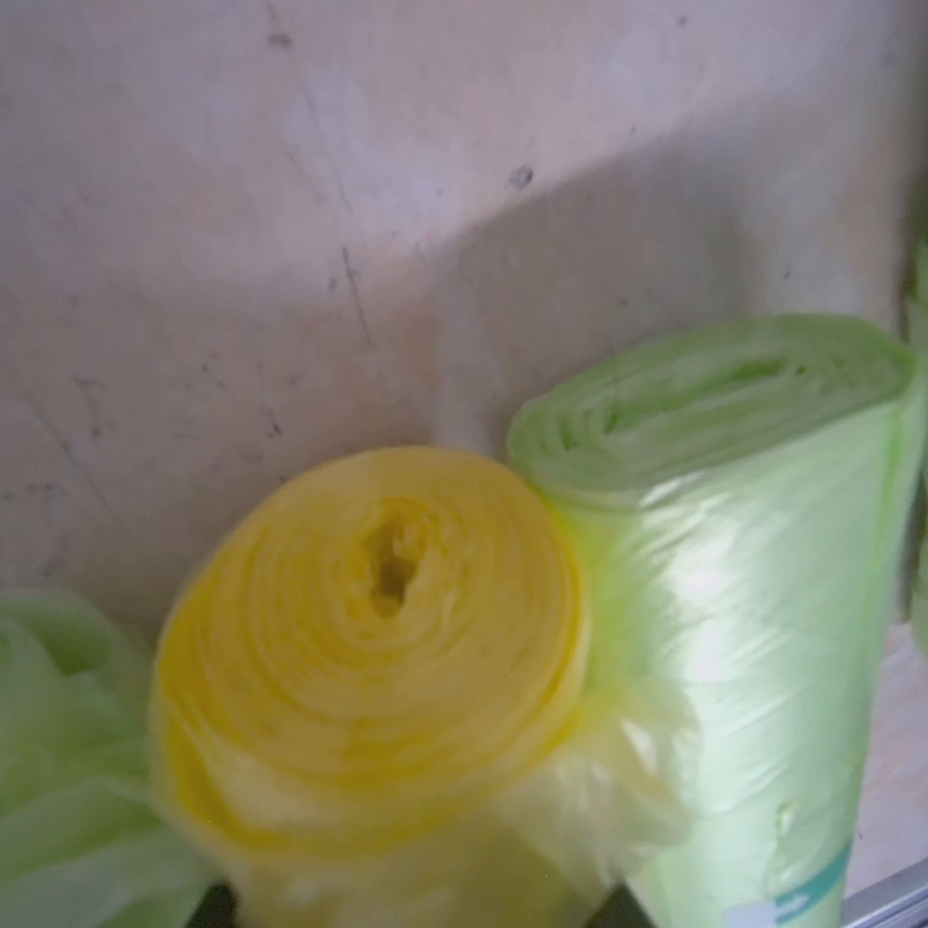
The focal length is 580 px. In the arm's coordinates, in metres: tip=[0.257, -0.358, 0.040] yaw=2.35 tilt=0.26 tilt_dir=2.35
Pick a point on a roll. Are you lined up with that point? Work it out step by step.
Roll: pixel (721, 459)
Where the gripper would land: (368, 700)
Gap right in the picture ≈ 0.036 m
Gap up in the picture ≈ 0.061 m
Picture right, in the arm's axes = (cos(yaw), sin(yaw)) = (cos(2.35), sin(2.35)) = (-0.703, 0.711)
Picture up, in the arm's axes = (-sin(yaw), cos(yaw)) = (-0.711, -0.703)
Move = gap right * picture right + gap up * picture up = 0.036 * (-0.703, 0.711) + 0.061 * (-0.711, -0.703) = (-0.069, -0.017) m
Goal = tip + move = (0.257, -0.358) + (-0.069, -0.017) = (0.188, -0.375) m
Length of the move = sqrt((-0.069)^2 + (-0.017)^2) = 0.071 m
Lined up (within 0.02 m)? 0.071 >= 0.02, so no
